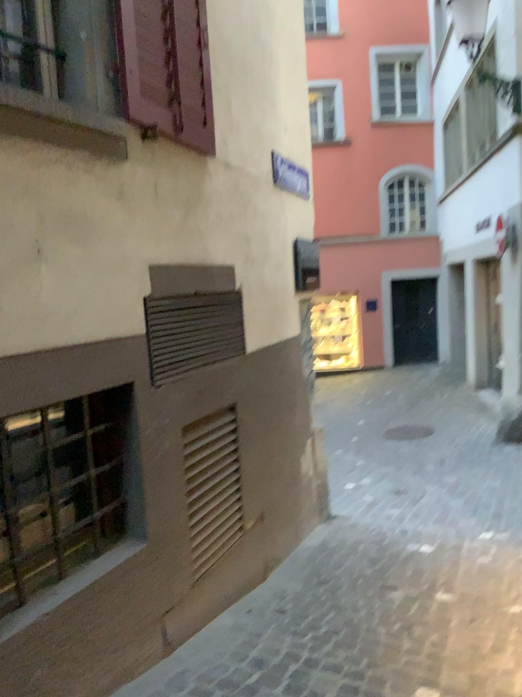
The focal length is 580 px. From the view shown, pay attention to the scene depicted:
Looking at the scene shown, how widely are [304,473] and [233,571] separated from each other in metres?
1.27

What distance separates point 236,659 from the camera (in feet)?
7.99

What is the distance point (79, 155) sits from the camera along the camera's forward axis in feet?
6.84

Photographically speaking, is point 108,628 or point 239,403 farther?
point 239,403

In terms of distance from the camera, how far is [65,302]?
202 cm

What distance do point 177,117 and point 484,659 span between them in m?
2.73

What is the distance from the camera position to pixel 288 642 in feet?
8.49

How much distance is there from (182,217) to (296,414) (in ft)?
6.04

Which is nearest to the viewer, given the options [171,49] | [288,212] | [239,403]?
[171,49]

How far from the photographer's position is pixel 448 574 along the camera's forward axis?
3.45m

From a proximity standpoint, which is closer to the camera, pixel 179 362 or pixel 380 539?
pixel 179 362

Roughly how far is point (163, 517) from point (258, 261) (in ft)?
5.46

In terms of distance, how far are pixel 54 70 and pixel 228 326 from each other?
1.43 meters

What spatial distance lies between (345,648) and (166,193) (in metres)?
2.16

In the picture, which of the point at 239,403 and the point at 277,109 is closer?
the point at 239,403

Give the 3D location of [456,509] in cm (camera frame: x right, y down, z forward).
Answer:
(160, 136, 468)

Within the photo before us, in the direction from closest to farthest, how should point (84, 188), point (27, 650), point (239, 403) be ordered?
point (27, 650), point (84, 188), point (239, 403)

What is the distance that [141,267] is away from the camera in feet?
7.84

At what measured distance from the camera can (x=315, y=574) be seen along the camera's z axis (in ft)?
11.1

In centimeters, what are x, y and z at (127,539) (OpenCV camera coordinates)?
(-55, 82, 238)

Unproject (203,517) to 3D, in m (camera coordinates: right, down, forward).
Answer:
(-0.27, 0.85, 2.79)

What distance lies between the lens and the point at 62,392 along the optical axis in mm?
2008

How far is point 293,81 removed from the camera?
13.8 ft
